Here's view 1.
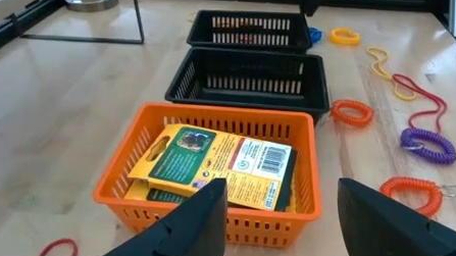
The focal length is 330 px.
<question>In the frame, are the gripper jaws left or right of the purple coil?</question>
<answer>left</answer>
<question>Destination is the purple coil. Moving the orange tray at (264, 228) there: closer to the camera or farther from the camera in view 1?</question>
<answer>farther</answer>
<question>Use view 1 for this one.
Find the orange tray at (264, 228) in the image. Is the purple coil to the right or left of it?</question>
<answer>right</answer>
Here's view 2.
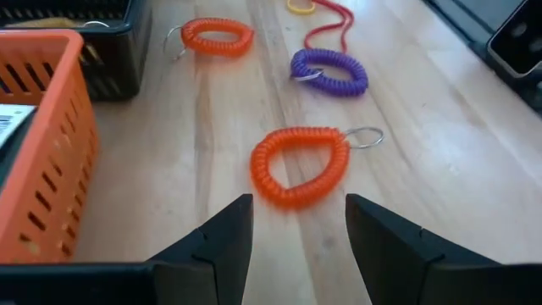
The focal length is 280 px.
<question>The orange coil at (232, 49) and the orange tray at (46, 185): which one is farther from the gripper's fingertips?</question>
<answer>the orange coil</answer>
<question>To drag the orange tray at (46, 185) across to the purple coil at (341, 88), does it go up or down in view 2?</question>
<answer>up</answer>
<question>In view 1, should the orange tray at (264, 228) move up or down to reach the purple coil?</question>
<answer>up</answer>
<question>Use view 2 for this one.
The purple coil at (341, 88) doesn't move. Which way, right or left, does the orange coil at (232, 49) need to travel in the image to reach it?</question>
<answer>right</answer>
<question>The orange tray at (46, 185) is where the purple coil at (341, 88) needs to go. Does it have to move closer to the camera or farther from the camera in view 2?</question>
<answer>closer</answer>
